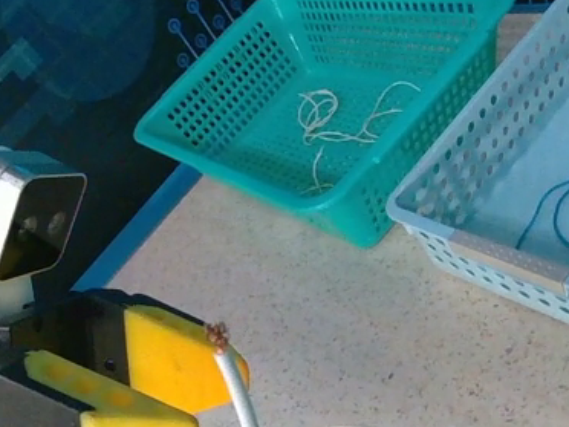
sensor-to-desk at (568,424) distance: 35.7 cm
sensor-to-surface at (392,3) distance: 61.5 cm
the surface at (488,423) distance from lens: 38.0 cm
